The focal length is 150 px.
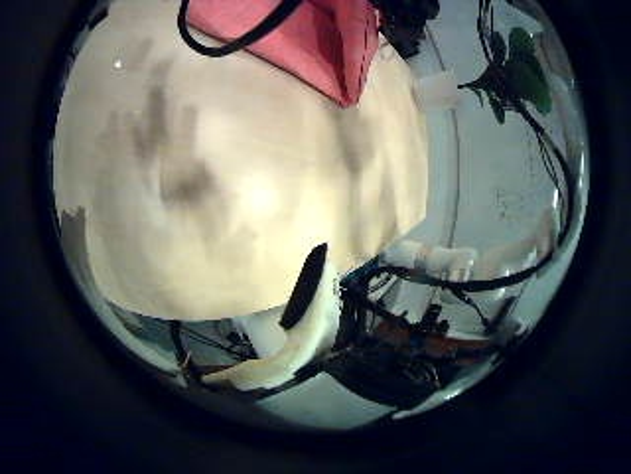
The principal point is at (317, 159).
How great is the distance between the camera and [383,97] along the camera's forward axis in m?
0.386

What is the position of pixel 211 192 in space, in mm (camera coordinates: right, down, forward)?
(-118, 36, 142)

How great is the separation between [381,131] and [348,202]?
20.8cm

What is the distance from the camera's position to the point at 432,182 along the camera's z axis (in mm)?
986

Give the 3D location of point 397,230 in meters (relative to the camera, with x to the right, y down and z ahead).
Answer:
(0.258, 0.228, 0.422)

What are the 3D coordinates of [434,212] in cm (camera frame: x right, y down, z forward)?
(92.4, 41.4, 94.6)

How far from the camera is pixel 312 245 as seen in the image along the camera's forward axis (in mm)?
222

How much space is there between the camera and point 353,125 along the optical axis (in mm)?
296

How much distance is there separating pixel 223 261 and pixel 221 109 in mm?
184

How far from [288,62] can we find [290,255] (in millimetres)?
285

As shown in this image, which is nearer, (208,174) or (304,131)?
(208,174)

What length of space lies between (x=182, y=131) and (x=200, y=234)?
0.378 ft

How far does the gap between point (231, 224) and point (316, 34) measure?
12.87 inches

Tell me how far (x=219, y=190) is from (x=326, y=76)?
0.778 feet

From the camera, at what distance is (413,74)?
651 mm

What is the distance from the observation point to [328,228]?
0.244 metres

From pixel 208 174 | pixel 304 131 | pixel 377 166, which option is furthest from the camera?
pixel 377 166

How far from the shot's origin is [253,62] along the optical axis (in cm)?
17.2

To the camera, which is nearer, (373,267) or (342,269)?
(342,269)

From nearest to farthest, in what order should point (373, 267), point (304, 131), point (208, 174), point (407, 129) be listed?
point (208, 174)
point (304, 131)
point (373, 267)
point (407, 129)

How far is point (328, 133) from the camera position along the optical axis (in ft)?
0.826

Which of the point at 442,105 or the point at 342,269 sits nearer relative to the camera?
the point at 342,269

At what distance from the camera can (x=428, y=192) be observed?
100.4 cm
